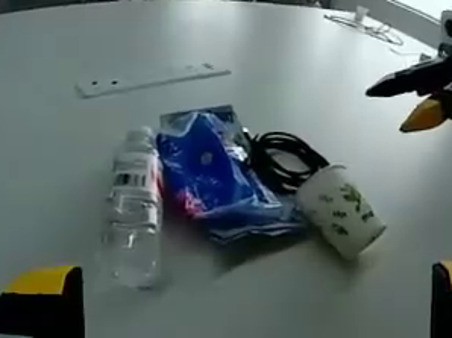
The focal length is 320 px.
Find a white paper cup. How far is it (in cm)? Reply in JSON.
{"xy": [331, 200], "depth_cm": 30.0}
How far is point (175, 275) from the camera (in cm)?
24.8
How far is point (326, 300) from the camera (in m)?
0.26
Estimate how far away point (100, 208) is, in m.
0.28
